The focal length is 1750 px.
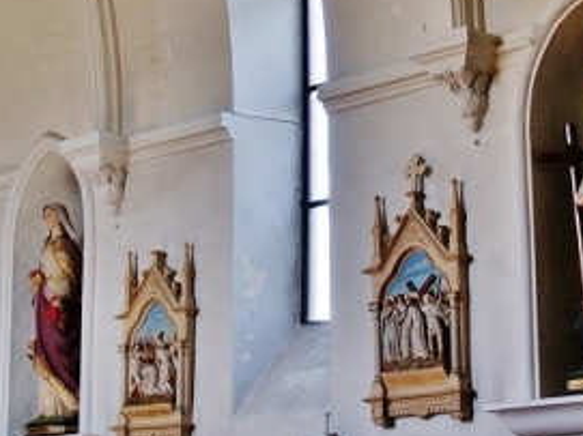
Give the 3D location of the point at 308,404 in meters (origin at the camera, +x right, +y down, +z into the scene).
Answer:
(0.09, 1.02, 9.56)

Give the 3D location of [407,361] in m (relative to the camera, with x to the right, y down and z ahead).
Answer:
(0.60, 0.74, 8.96)

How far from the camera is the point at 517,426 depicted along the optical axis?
8.35 meters

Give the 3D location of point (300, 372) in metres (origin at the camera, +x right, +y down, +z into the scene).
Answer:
(0.05, 0.88, 9.94)

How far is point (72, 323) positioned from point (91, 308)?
398 mm

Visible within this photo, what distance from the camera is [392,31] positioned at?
944 centimetres

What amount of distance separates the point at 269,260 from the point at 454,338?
1.92 metres

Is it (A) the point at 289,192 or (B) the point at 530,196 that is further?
(A) the point at 289,192

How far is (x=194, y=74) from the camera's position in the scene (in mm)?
10665

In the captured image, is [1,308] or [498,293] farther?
[1,308]

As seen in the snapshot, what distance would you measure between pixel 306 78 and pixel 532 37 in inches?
99.8

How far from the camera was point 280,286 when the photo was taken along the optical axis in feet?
34.2

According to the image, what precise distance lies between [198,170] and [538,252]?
2.67 m

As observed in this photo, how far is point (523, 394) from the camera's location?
8416 mm

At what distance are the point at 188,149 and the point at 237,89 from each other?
19.1 inches

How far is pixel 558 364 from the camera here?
8563 millimetres

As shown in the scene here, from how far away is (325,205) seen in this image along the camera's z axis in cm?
1070

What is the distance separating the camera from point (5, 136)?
39.2 ft

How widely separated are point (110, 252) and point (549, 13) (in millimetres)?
3625

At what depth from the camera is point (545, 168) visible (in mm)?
8703

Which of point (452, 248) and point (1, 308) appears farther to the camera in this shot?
point (1, 308)
